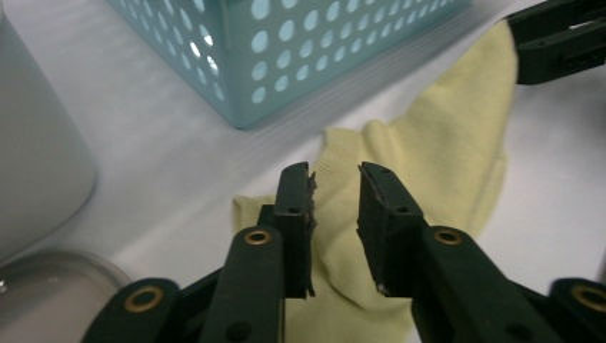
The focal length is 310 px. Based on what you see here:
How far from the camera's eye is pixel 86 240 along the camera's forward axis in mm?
128

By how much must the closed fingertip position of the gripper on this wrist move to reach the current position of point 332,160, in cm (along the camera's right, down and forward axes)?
(0.5, -1.3, 4.6)

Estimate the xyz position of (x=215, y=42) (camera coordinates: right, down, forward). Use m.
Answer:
(-0.036, -0.053, 0.126)

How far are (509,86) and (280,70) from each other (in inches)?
4.77

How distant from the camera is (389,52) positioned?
8.90 inches

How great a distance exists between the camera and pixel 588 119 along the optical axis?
208 mm

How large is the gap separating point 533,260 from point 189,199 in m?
0.17

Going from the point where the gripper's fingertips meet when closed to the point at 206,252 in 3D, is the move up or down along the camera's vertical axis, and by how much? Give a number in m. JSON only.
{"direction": "down", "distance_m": 0.027}

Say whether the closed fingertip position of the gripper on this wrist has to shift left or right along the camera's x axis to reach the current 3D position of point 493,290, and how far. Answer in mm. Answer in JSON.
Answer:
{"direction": "right", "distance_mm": 24}

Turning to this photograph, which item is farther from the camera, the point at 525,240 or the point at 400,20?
the point at 400,20

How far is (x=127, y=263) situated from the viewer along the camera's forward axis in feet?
0.41

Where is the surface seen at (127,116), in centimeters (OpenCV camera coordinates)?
(-9.6, -3.0, 16.8)

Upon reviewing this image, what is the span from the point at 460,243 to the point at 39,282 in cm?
14.2

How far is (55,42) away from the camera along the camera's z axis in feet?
0.64

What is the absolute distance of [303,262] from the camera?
7.9cm

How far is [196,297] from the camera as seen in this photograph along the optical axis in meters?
0.07

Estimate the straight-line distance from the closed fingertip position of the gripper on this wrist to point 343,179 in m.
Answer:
0.04

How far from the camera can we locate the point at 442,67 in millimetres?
224

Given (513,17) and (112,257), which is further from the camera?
(513,17)

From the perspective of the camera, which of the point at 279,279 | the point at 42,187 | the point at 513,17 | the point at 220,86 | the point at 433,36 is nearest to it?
the point at 279,279

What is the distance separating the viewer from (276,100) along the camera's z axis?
0.557 feet

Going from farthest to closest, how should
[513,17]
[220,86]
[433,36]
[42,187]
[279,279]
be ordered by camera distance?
[433,36]
[513,17]
[220,86]
[42,187]
[279,279]

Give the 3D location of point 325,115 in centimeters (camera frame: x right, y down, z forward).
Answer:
(1.3, -3.3, 18.4)

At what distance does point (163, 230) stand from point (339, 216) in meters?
0.08

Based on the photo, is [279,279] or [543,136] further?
[543,136]

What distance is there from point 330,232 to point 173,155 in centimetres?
9.0

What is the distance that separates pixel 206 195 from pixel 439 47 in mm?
206
